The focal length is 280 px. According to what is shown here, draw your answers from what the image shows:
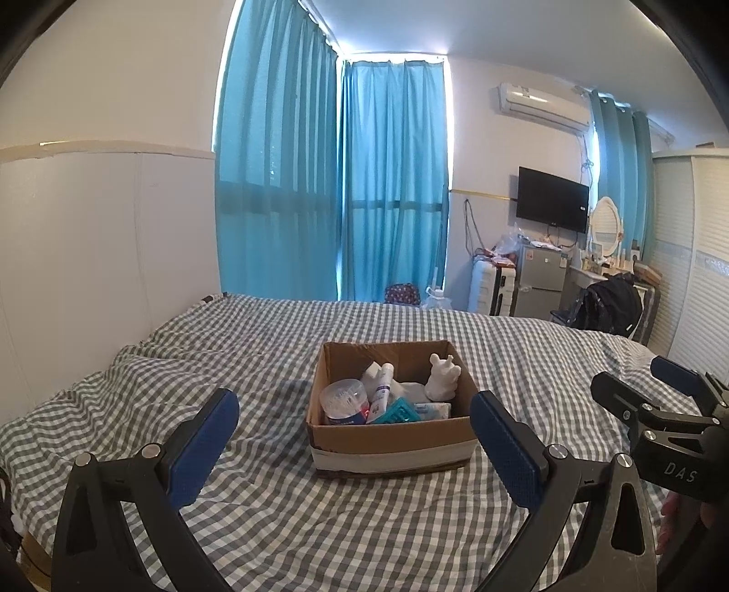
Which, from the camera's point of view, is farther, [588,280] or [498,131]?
[498,131]

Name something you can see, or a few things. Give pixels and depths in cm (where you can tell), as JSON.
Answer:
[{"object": "grey-and-white checked bedspread", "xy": [318, 523], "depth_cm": 25.4}, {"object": "clear round tub", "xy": [344, 401]}, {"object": "white animal figurine", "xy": [440, 378], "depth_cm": 38.0}, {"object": "open cardboard box", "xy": [391, 444], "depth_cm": 28.8}, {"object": "small packet", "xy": [433, 410], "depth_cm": 34.9}, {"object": "white tube", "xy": [381, 387], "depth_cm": 37.8}]

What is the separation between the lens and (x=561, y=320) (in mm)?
1374

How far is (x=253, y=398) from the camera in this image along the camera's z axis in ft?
1.421

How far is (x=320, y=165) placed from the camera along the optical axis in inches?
68.00

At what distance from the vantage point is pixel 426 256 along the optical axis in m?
2.334

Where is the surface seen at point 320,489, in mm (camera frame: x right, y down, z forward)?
(-42, 222, 300)

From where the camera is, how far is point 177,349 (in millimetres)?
527

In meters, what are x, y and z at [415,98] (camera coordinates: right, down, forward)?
(0.527, -1.834, 1.846)

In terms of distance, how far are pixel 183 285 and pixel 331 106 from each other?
185.5 cm

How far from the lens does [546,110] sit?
1.413 metres

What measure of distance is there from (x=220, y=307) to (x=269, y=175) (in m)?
0.747

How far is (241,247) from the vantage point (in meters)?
1.072

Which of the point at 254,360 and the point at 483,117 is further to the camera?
the point at 483,117

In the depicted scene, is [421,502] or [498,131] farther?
[498,131]

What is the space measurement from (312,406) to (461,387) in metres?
0.213

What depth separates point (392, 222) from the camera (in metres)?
2.294

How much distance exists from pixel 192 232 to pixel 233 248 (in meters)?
0.324
